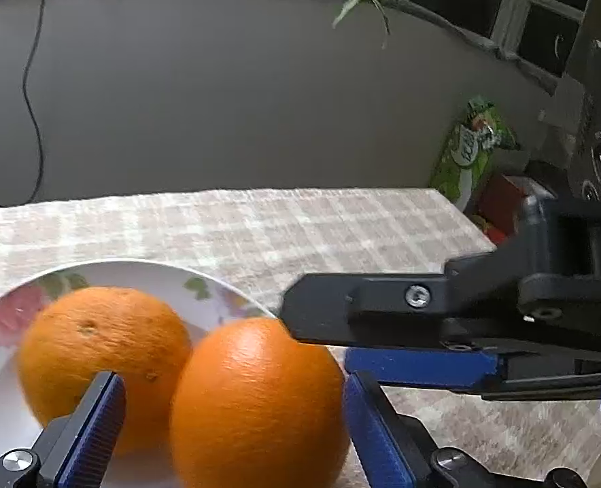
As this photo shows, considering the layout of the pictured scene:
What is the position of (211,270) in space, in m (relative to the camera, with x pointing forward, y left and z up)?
(0.276, 0.060, -0.018)

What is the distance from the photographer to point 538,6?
1591 mm

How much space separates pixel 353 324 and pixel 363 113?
2.262 ft

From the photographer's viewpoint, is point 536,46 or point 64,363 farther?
point 536,46

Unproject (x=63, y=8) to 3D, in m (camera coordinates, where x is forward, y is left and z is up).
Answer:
(0.397, 0.278, 0.301)

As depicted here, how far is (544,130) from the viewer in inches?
40.07

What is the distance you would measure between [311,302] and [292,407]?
0.115 ft

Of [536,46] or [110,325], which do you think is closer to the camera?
[110,325]

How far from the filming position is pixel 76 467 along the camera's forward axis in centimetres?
6.9

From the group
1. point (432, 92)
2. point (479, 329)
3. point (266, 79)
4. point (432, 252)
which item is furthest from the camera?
point (432, 92)

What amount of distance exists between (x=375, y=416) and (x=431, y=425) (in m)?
0.148

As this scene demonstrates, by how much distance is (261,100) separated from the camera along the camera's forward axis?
620 mm

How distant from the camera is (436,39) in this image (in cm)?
69.4

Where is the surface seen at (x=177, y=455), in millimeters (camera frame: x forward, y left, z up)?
(119, 39, -69)

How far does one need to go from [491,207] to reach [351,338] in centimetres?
85.7

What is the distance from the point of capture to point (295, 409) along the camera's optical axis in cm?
11.6

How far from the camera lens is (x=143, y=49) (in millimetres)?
487

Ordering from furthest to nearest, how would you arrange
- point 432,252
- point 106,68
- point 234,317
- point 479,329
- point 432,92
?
point 432,92 → point 106,68 → point 432,252 → point 234,317 → point 479,329

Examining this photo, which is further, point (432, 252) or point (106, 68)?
point (106, 68)

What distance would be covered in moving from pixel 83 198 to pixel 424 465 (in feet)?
2.059

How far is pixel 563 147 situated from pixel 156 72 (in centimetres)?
108.7

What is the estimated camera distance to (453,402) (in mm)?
233

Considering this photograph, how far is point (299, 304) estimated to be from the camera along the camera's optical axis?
4.17 inches
